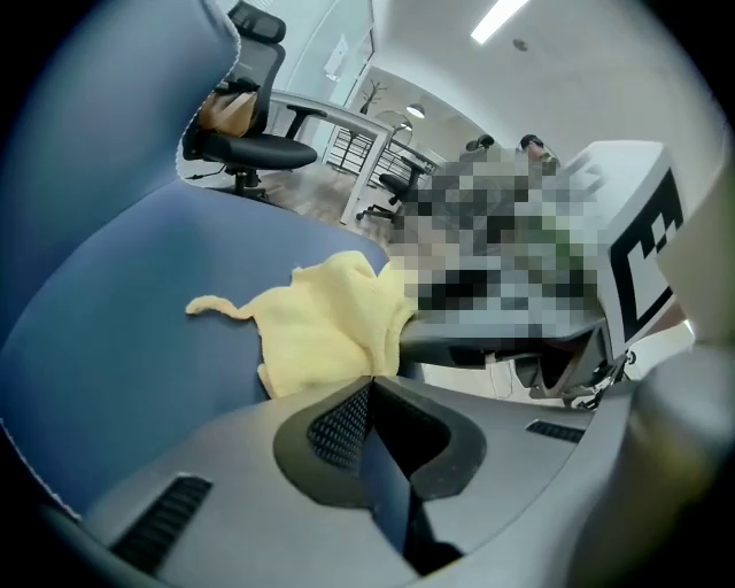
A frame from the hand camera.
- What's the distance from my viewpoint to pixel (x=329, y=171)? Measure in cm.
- 226.9 centimetres
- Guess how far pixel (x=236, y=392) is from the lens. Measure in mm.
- 78 millimetres
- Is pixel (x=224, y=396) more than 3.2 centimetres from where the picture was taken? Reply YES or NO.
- YES
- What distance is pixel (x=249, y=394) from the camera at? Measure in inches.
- 3.2 inches
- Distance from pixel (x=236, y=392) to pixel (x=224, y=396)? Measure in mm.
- 7 millimetres
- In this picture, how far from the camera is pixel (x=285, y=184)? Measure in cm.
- 133.7 centimetres
